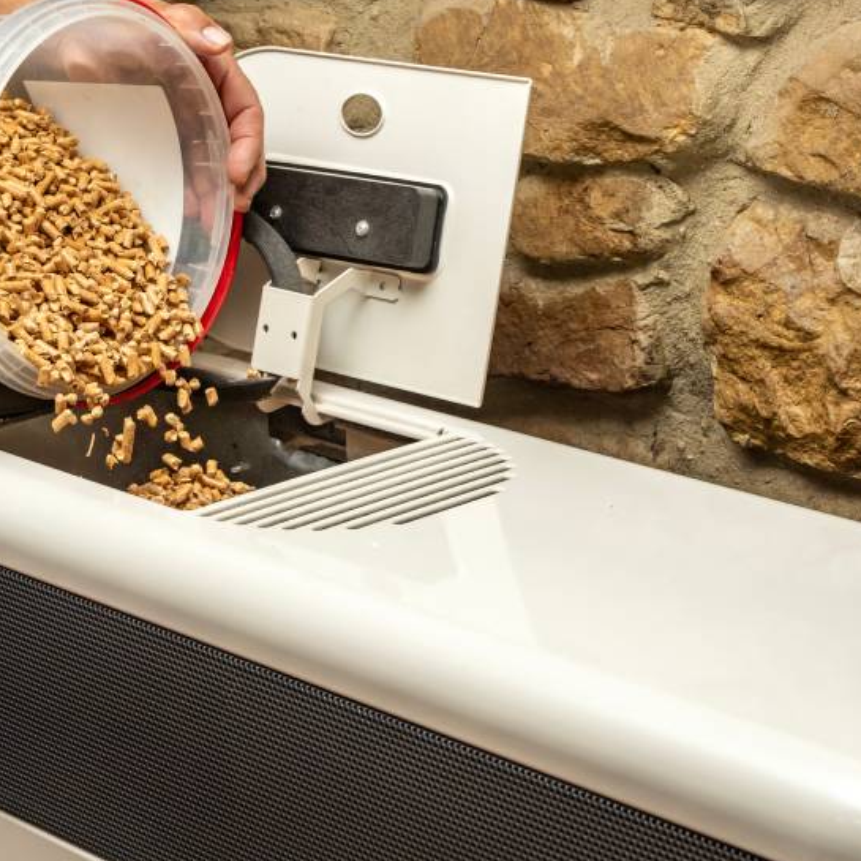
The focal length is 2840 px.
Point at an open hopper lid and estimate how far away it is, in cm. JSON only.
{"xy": [383, 220], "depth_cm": 149.2}
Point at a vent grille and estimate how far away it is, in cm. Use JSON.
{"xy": [376, 490], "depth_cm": 140.4}
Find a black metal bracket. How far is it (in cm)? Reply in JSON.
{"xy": [354, 217], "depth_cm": 150.7}
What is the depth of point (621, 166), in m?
1.517
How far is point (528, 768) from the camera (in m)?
1.193
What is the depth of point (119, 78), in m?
1.486
